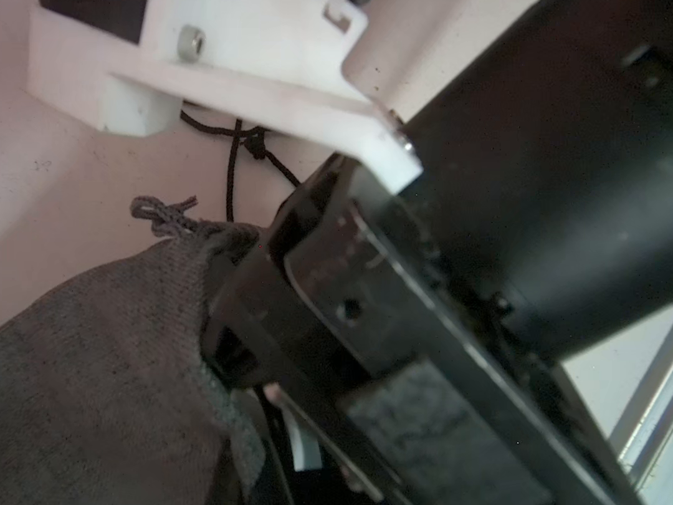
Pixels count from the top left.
**Question:** How far is point (482, 491) from me, looking through this camera?
**Answer:** About 0.069 m.

**Question:** Distance of point (89, 14) from the lens?
**Answer:** About 0.079 m.

**Question:** From the camera, how far is point (263, 27)?
**Answer:** About 0.087 m.

**Question:** Camera distance of point (222, 302)?
**Answer:** About 0.075 m.

**Question:** From where this photo was taken, how far away is point (558, 197)?
**Answer:** About 0.078 m.

**Question:** What is the direct line distance between point (222, 302) and point (558, 197)?
**Answer:** About 0.059 m.

**Question:** Estimate the distance that separates point (557, 135) and point (491, 123).
**Answer:** About 0.010 m.

**Question:** What's the distance from my viewpoint to point (557, 135)?
**Answer:** About 0.078 m.

